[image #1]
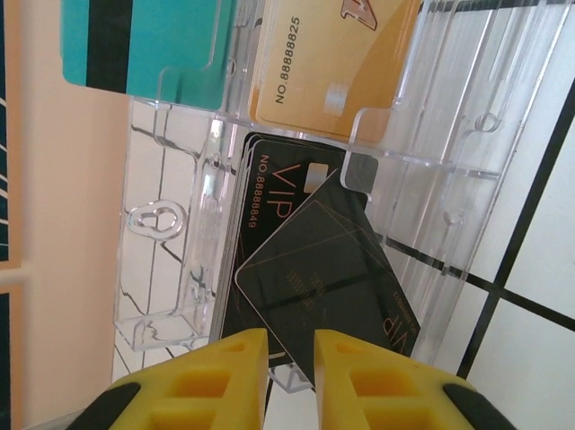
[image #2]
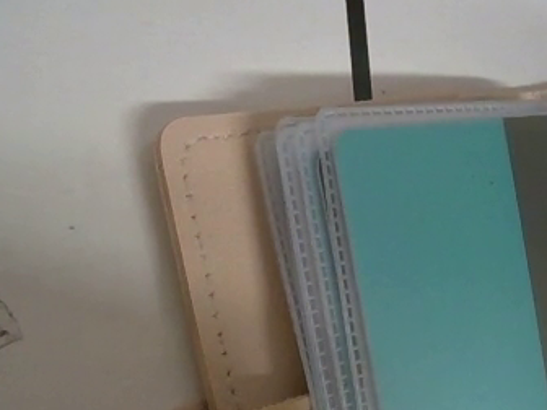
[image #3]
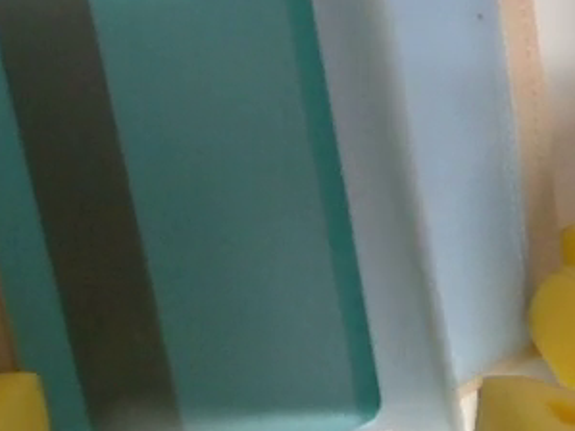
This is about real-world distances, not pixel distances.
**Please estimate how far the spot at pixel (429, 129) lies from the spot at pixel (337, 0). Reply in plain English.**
In the real scene, the spot at pixel (429, 129) and the spot at pixel (337, 0) are separated by 3.3 centimeters, point to point.

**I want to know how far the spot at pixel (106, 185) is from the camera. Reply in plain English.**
From where the picture was taken, the spot at pixel (106, 185) is about 10.1 centimeters away.

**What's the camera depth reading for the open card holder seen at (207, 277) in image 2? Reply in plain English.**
Relative to the camera, the open card holder seen at (207, 277) in image 2 sits at a depth of 10.0 centimeters.

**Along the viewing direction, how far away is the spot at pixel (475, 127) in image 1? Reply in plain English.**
From the lens, the spot at pixel (475, 127) in image 1 is about 13.4 centimeters away.

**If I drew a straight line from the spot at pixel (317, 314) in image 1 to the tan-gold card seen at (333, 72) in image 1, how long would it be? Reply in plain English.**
The spot at pixel (317, 314) in image 1 and the tan-gold card seen at (333, 72) in image 1 sit about 8.4 centimeters from each other.

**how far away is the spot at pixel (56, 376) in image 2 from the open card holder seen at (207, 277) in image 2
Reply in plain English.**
Measured in 3D, the distance from the open card holder seen at (207, 277) in image 2 to the spot at pixel (56, 376) in image 2 is 2.5 centimeters.

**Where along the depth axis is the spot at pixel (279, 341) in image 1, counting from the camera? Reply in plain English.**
The distance from the camera to the spot at pixel (279, 341) in image 1 comes out to 12.6 centimeters.

